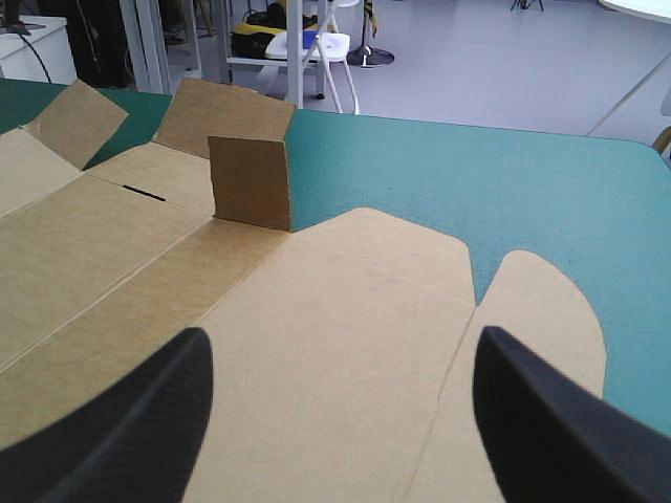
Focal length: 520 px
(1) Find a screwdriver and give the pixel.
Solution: No screwdriver in this image
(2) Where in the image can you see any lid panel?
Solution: <337, 366>
